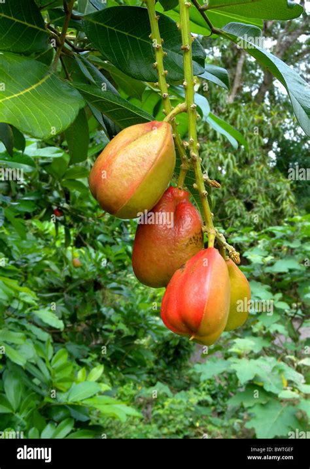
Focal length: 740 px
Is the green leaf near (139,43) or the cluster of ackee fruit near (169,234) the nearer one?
The green leaf near (139,43) and the cluster of ackee fruit near (169,234) differ in depth, and the closer of them is the cluster of ackee fruit.
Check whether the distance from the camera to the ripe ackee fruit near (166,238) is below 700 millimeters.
Yes.
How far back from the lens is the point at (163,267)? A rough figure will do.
Seen from the camera, the point at (163,267) lies at a depth of 562 millimeters.
